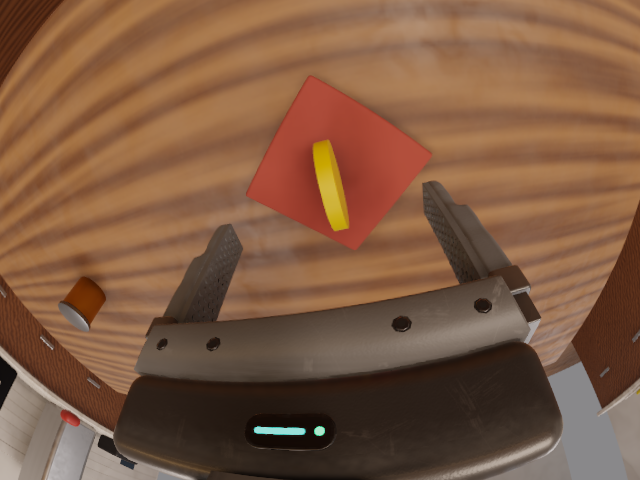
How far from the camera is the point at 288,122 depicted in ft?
0.600

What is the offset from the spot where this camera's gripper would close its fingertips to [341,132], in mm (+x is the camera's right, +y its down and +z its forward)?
(12, -64, 32)

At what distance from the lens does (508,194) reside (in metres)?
0.210

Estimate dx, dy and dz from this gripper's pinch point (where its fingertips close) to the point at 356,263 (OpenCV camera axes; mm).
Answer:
(32, 36, 109)

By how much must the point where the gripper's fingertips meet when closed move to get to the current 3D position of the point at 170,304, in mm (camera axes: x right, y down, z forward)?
(-70, 42, -46)

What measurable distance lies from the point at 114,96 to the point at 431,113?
262 mm

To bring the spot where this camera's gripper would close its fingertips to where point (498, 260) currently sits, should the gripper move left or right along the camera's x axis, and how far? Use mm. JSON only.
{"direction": "right", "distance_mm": 58}

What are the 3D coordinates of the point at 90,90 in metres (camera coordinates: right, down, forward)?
(-0.208, -0.136, 0.160)

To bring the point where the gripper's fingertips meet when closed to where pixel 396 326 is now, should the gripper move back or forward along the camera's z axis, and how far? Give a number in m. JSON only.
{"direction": "back", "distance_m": 0.094}

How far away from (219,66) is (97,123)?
0.449 ft

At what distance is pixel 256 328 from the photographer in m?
0.070

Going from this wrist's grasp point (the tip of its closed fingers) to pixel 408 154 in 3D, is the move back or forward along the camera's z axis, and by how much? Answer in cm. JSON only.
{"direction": "forward", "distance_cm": 3.9}

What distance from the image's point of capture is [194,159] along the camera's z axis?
20.5 centimetres

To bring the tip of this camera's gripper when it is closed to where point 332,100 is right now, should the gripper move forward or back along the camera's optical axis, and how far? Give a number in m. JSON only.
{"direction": "forward", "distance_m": 0.019}

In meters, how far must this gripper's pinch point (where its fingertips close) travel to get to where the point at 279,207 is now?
0.081

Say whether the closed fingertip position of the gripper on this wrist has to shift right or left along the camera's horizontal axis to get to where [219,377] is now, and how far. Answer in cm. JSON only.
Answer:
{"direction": "left", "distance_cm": 2.8}

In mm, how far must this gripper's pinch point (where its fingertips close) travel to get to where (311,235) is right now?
93

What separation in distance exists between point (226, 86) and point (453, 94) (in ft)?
0.548

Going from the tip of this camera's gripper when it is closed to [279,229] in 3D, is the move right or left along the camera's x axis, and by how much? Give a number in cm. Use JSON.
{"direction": "left", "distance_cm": 3.9}

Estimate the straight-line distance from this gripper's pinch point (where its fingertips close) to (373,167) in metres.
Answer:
0.073
